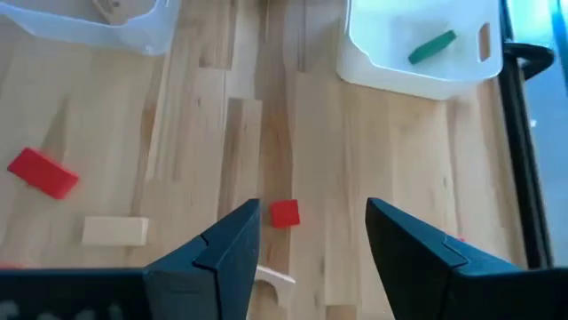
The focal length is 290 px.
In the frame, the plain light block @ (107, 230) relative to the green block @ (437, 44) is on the left.
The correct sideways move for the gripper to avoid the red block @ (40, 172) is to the right.
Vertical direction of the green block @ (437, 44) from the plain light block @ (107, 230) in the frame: up
